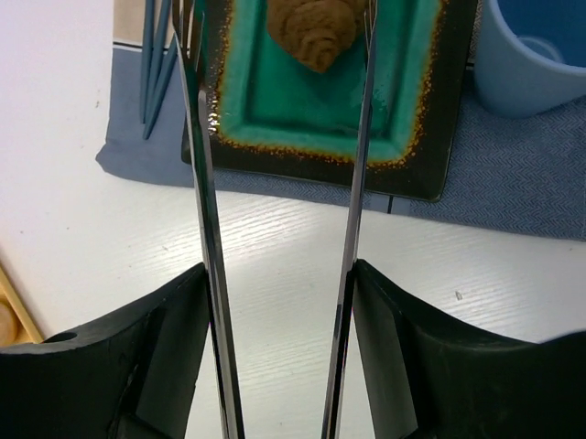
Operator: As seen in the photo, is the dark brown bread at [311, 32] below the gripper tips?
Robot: No
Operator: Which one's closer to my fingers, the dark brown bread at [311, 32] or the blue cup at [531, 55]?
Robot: The blue cup
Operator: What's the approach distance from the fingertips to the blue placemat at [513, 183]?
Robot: Around 0.108 m
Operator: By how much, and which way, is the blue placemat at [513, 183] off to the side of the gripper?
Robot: Right by 0.165 m
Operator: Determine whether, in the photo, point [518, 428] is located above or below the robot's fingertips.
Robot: Below
